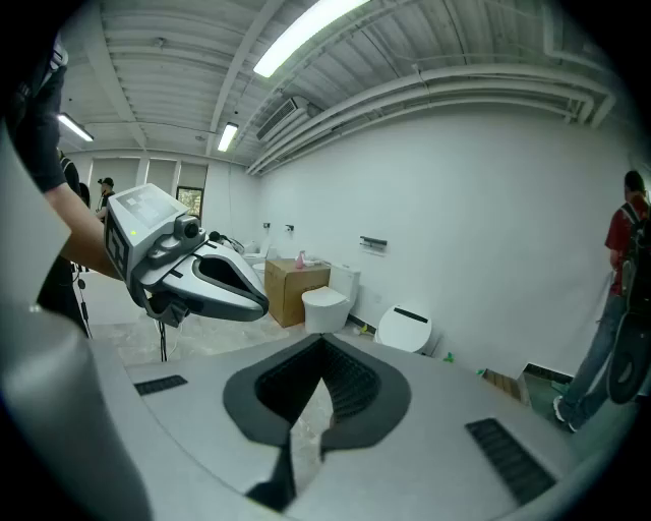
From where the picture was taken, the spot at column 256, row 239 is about 454.2 centimetres away.
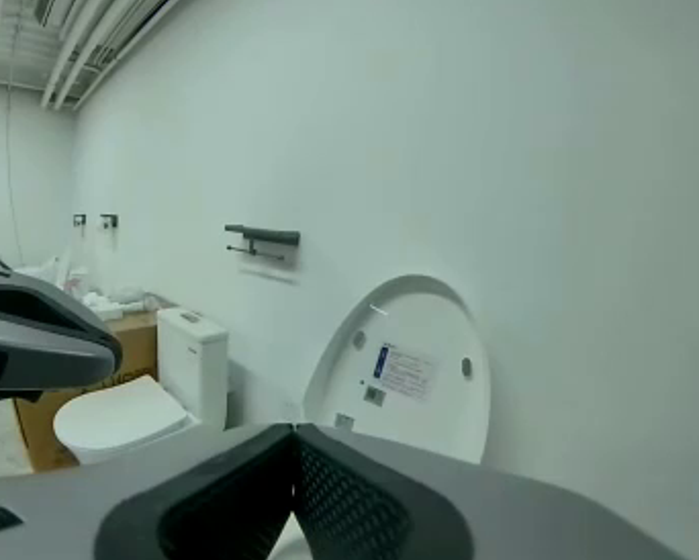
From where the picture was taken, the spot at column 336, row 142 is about 93.2 centimetres away.
